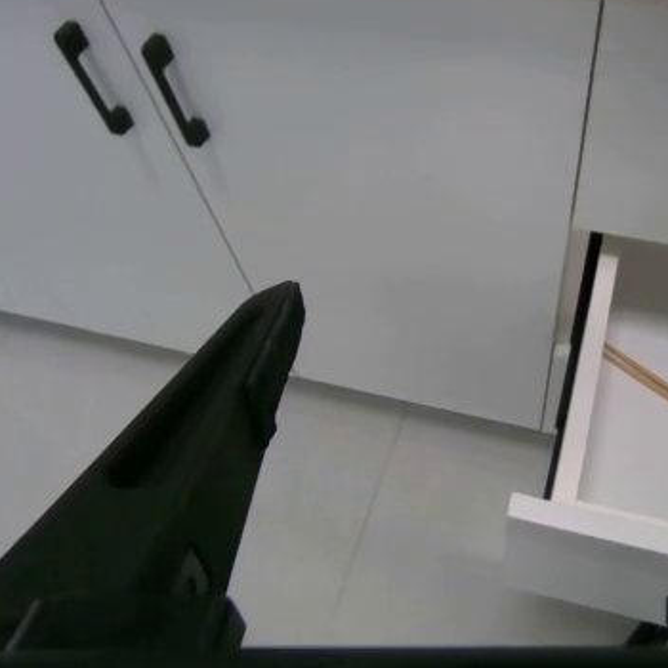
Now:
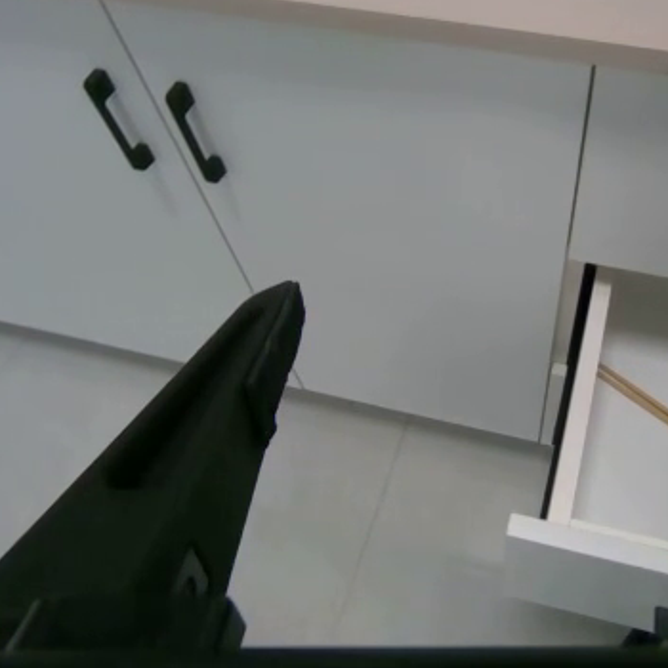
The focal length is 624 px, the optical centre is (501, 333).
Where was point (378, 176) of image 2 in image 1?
[370, 137]
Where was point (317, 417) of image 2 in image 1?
[311, 405]
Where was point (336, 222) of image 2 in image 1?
[327, 190]
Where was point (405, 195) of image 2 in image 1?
[399, 158]
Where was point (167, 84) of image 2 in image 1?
[143, 36]
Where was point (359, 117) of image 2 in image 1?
[348, 69]
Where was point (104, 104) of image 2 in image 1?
[77, 60]
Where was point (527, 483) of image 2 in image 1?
[528, 473]
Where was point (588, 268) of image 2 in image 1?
[594, 237]
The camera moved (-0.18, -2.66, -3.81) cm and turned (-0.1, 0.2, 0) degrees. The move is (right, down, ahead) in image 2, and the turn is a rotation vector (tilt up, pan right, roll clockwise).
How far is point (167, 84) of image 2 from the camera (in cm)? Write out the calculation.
In image 1: (143, 36)
Lens distortion: small
Corrected for the turn = (143, 36) rotated by (0.1, -0.2, 0) degrees = (140, 34)
Shift in y = 34 - 84 = -50 px
Pixels from centre = 34 - 333 = -299 px
Depth = (focal length * move down - pixels from centre * move ahead) / shift = (624 * (-2.66) - (-299) * (-3.81)) / (-50) = (-1659.84 - 1139.19) / (-50) = -2799.03 / (-50) = 56.0 cm
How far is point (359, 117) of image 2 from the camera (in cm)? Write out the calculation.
In image 1: (348, 69)
Lens distortion: small
Corrected for the turn = (348, 69) rotated by (0.1, -0.2, 0) degrees = (346, 67)
Shift in y = 67 - 117 = -50 px
Pixels from centre = 67 - 333 = -266 px
Depth = (focal length * move down - pixels from centre * move ahead) / shift = (624 * (-2.66) - (-266) * (-3.81)) / (-50) = (-1659.84 - 1013.46) / (-50) = -2673.3 / (-50) = 53.5 cm
